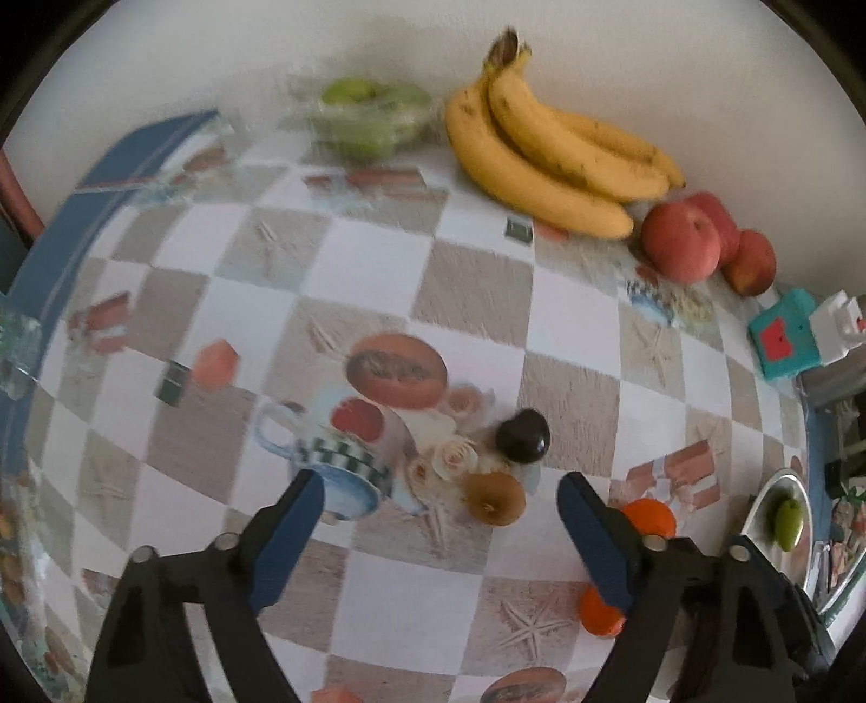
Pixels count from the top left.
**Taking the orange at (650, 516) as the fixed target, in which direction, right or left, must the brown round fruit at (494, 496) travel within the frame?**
Right.

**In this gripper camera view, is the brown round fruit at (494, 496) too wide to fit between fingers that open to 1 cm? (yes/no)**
Yes.

